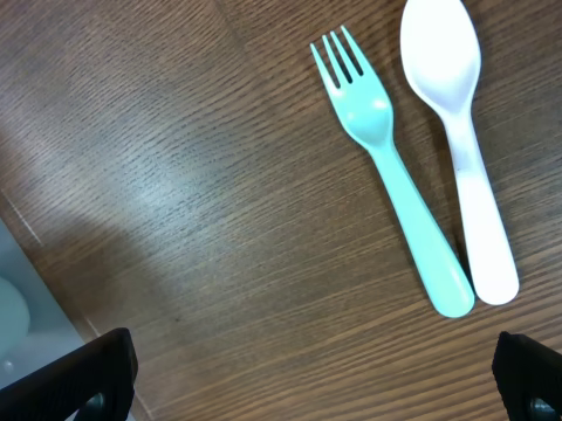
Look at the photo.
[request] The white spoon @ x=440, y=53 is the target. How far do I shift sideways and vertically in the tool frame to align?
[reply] 51 mm to the right; 64 mm up.
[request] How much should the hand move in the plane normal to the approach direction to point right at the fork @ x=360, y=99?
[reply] 16 mm to the right; 44 mm up.
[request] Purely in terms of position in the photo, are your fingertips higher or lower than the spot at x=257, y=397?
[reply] Higher.
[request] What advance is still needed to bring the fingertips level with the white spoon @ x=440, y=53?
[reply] 108 mm.
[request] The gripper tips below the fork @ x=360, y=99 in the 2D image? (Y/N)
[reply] Y.
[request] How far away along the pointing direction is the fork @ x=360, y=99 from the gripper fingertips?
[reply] 113 mm.
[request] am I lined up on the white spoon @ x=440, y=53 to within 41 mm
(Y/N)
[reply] N.
